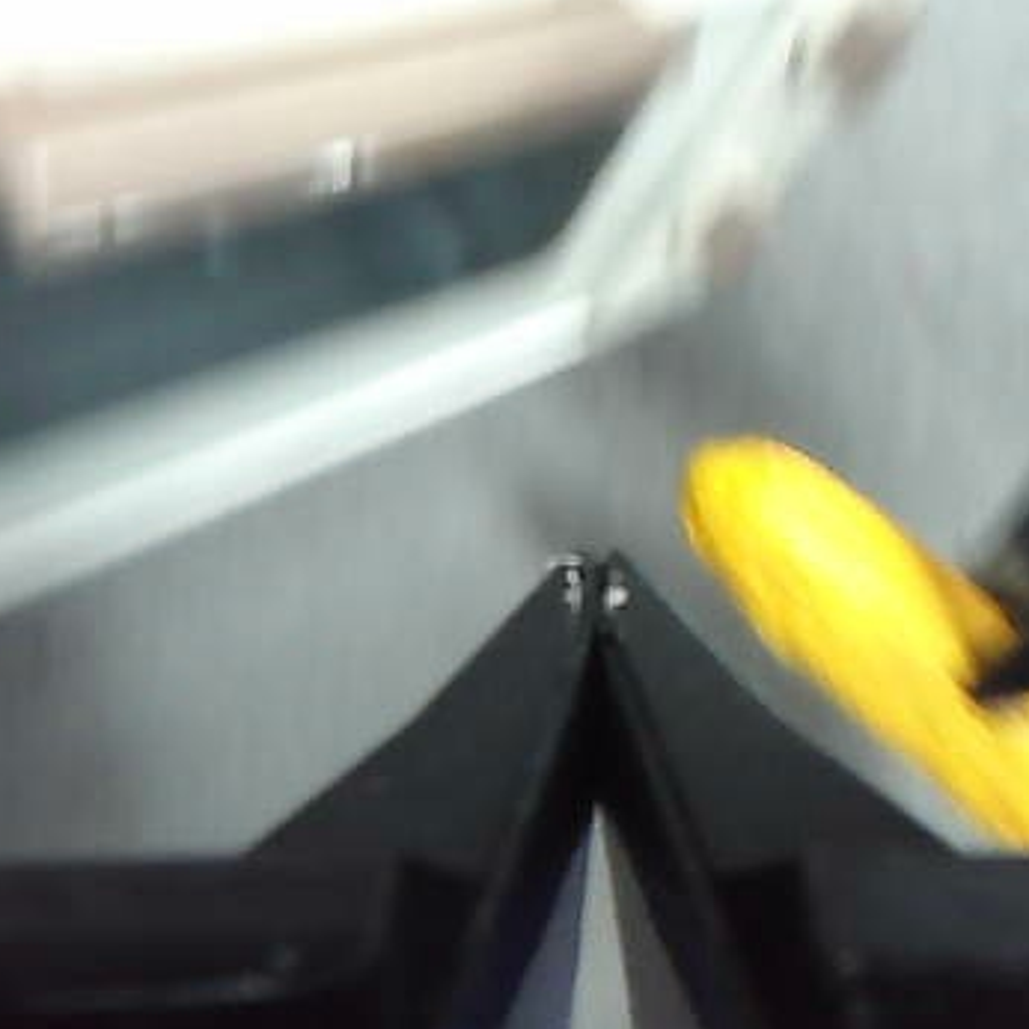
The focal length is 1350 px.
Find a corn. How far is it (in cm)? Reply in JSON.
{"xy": [869, 608], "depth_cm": 28.5}
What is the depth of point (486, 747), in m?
0.09
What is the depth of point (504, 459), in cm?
43.4
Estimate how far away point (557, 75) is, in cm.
24.1
